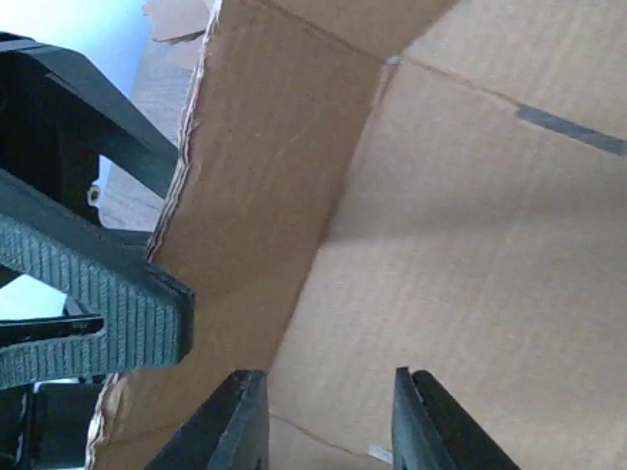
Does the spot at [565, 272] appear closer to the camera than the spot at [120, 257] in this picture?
no

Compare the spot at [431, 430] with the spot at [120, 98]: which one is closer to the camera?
the spot at [431, 430]

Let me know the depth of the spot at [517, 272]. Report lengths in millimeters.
189 mm

